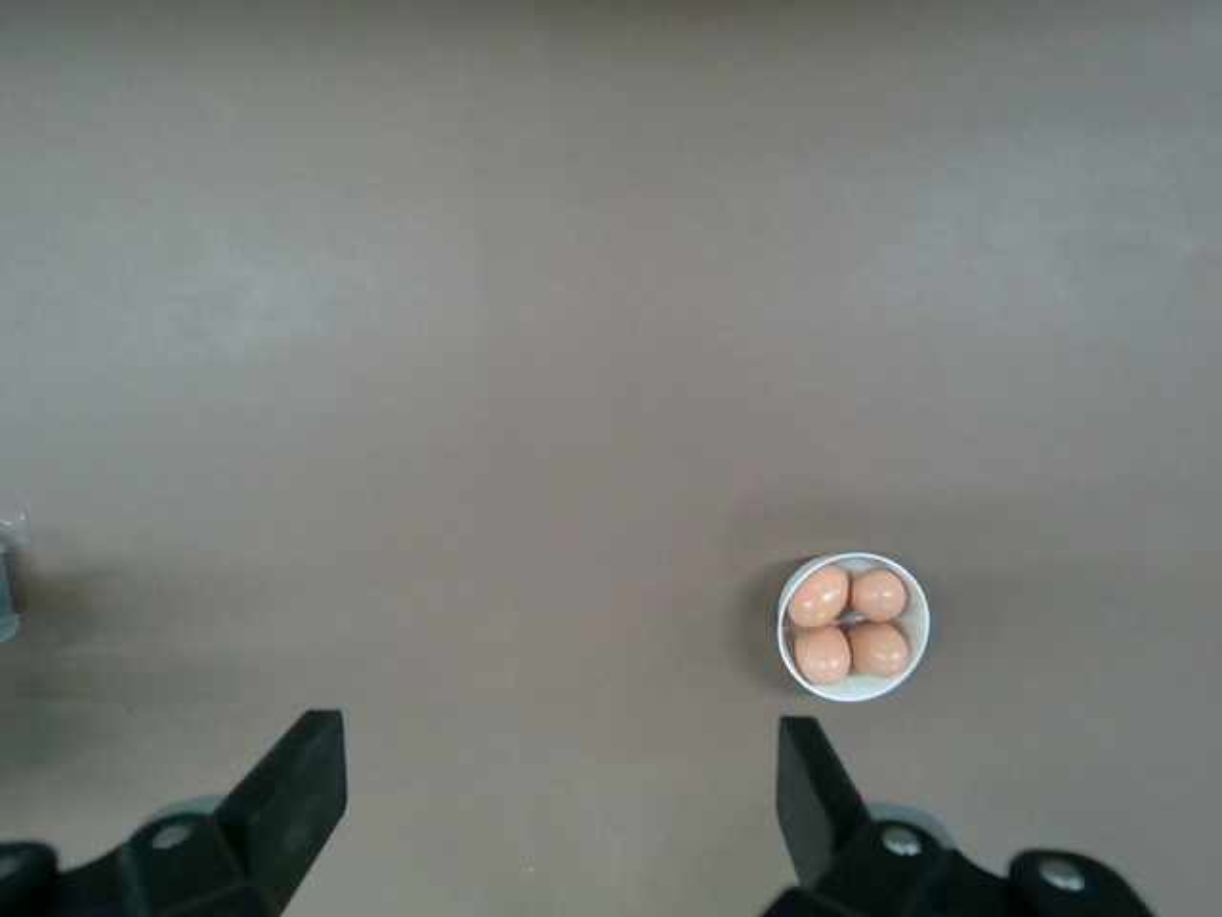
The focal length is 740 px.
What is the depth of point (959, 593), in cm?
61.3
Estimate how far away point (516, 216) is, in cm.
56.3
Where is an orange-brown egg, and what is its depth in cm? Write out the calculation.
Location: (821, 650)
Edge pixels: (816, 629), (830, 685)
Apparent size = √((830 - 816)² + (685 - 629)²) = 58 px
Actual size ≈ 4.3 cm
Distance from the camera = focal length · actual size / apparent size = 740 · 4.3 / 58 = 54.9 cm
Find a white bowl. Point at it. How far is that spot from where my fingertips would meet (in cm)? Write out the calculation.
Where the fingertips would meet: at (566, 730), depth ≈ 16.4 cm
White bowl: at (860, 686), depth ≈ 58.0 cm
Forward = object depth - fingertip depth = 58.0 - 16.4 = 41.6 cm
Right of the fingertips ≈ 20.4 cm
Down from the fingertips ≈ 11.8 cm
Distance = √(forward² + right² + down²) = √(41.6² + 20.4² + 11.8²) = 47.8 cm
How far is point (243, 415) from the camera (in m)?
0.575
